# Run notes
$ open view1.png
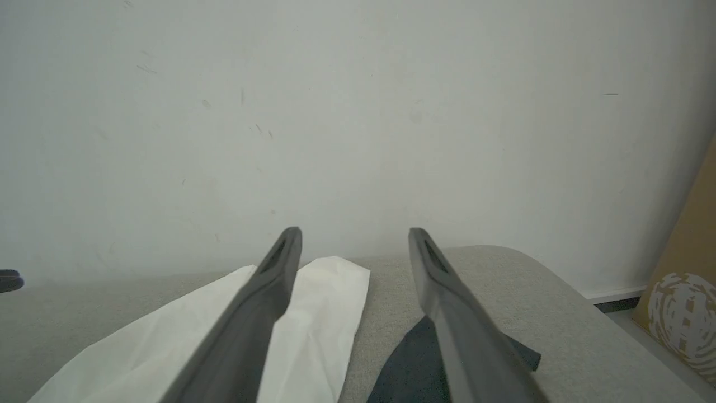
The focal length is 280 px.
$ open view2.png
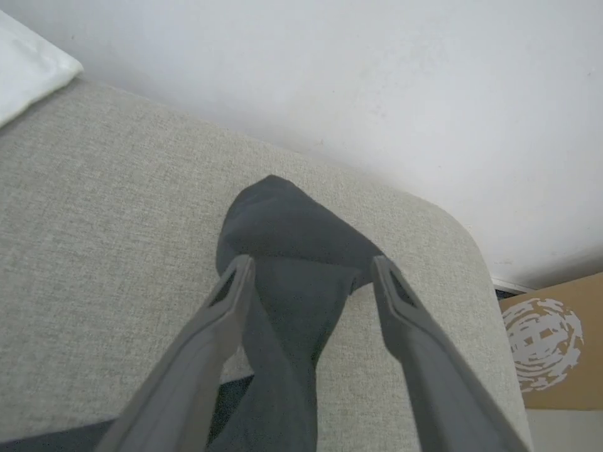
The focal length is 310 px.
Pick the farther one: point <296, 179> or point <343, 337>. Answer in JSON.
{"result": "point <296, 179>"}
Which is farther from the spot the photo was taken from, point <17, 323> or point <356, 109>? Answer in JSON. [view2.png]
{"result": "point <356, 109>"}
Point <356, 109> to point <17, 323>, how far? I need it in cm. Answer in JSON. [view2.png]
{"result_cm": 32.8}
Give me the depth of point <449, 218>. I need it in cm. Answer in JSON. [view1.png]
{"result_cm": 57.4}
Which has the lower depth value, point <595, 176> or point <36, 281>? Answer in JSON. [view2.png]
{"result": "point <36, 281>"}
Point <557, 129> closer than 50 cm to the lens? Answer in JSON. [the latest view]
{"result": true}
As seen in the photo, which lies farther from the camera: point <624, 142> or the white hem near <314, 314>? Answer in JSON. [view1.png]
{"result": "point <624, 142>"}
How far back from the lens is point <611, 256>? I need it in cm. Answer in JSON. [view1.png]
{"result_cm": 64.0}
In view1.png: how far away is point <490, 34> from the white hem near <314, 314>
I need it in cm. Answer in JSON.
{"result_cm": 51.0}
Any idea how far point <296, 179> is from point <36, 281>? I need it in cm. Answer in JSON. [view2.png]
{"result_cm": 17.7}
